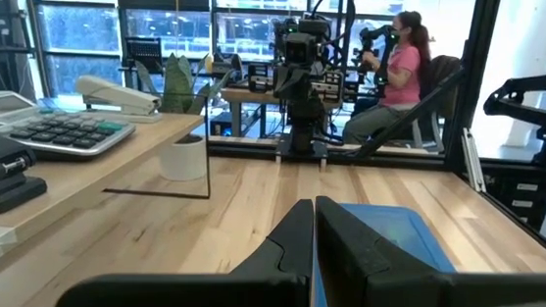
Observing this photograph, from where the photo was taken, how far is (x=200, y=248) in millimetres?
425

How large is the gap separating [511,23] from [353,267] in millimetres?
4189

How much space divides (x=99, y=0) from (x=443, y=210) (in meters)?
4.290

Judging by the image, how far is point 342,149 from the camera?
820mm

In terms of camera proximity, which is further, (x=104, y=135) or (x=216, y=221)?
(x=216, y=221)

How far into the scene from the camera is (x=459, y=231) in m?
0.486

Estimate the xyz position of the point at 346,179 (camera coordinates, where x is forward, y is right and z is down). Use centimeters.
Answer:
(68.0, 15.9, 5.7)

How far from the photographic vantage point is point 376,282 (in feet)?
0.177

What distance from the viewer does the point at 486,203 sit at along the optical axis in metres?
0.589

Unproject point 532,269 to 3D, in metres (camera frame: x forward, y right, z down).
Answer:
(0.398, 0.339, 0.151)

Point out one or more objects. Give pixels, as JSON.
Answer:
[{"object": "person", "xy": [391, 70]}]

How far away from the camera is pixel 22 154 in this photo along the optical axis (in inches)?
8.69

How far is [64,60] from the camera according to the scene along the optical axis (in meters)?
3.846

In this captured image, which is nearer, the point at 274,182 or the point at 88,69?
the point at 274,182

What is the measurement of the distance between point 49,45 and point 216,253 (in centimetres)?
449.3

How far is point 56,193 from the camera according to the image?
0.759 feet

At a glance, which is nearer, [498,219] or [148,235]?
[148,235]

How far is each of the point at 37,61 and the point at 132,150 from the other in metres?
4.392
